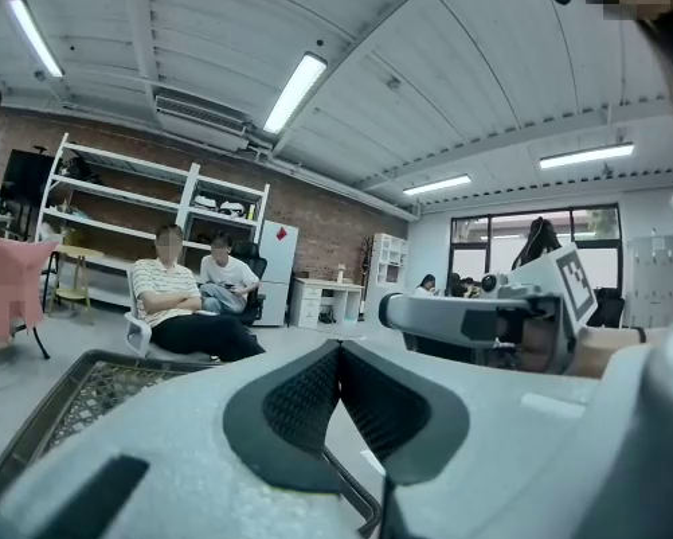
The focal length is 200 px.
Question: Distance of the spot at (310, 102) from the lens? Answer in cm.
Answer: 180.1cm

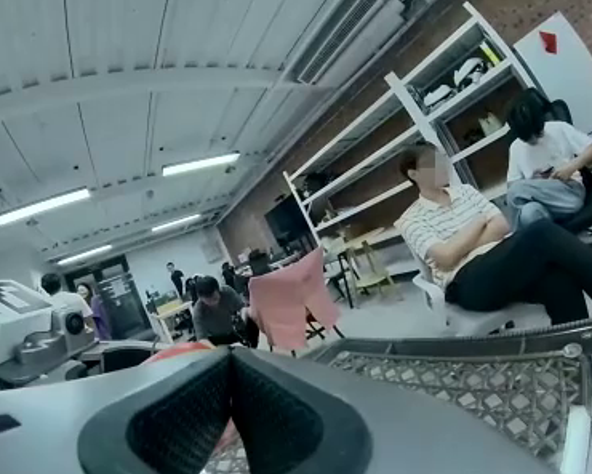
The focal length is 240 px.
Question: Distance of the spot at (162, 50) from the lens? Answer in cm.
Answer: 156.1cm

